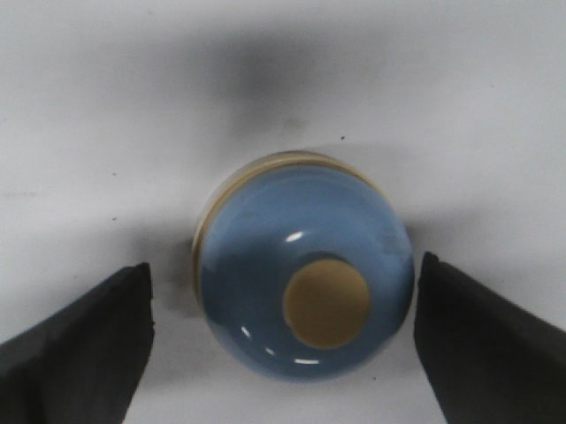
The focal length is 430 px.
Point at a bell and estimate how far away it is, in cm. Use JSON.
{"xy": [305, 278], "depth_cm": 9.7}
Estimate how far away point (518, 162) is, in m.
0.15
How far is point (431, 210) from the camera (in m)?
0.14
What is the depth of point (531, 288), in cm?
15.2
